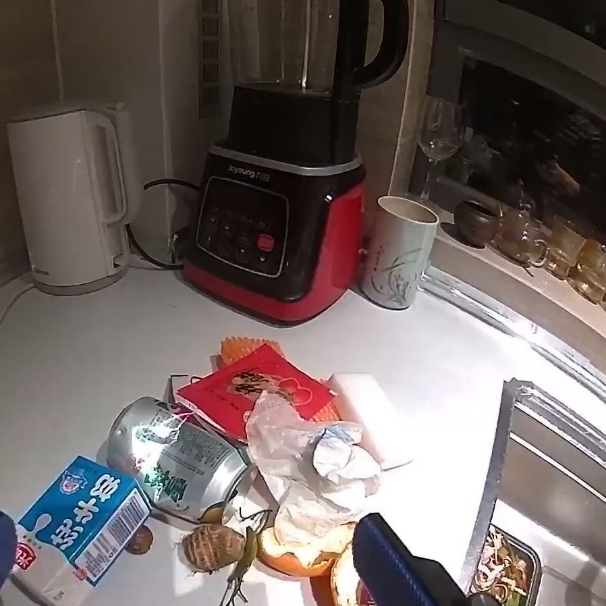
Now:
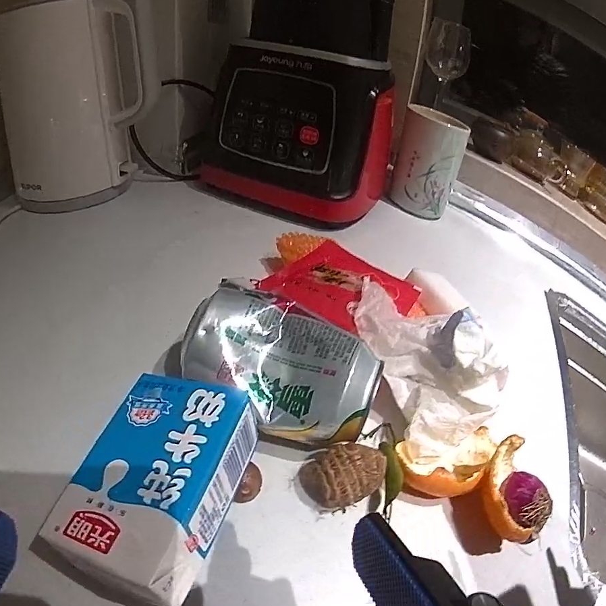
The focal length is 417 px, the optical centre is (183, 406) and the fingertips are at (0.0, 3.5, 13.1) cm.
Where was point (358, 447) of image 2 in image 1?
[221, 528]
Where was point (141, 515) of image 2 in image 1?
[48, 551]
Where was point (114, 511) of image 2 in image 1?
[35, 545]
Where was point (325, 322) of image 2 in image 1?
[213, 431]
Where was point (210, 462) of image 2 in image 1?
[96, 525]
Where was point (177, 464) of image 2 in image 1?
[77, 523]
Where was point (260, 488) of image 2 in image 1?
[150, 545]
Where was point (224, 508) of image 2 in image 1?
[112, 556]
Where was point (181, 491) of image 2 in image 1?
[74, 540]
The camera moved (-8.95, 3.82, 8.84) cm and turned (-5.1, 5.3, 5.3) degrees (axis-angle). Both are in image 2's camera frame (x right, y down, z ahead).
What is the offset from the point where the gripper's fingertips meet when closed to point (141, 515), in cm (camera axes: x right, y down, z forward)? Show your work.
Match in image 1: (48, 551)
Lens distortion: too large to triangulate
Estimated depth ≈ 17.1 cm
Right of the camera ≈ -1.8 cm
Down from the camera ≈ 4.6 cm
From the fingertips = (right, down, depth) - fingertips = (-1.8, 4.6, 17.1) - (0.0, 3.5, 13.1) = (-1.8, 1.1, 4.0) cm
Between the fingers? no
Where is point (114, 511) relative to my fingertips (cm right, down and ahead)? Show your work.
Match in image 1: (35, 545)
Lens distortion: too large to triangulate
Estimated depth ≈ 17.6 cm
Right of the camera ≈ -3.0 cm
Down from the camera ≈ 4.6 cm
From the fingertips = (right, down, depth) - fingertips = (-3.0, 4.6, 17.6) - (0.0, 3.5, 13.1) = (-3.0, 1.1, 4.5) cm
Between the fingers? no
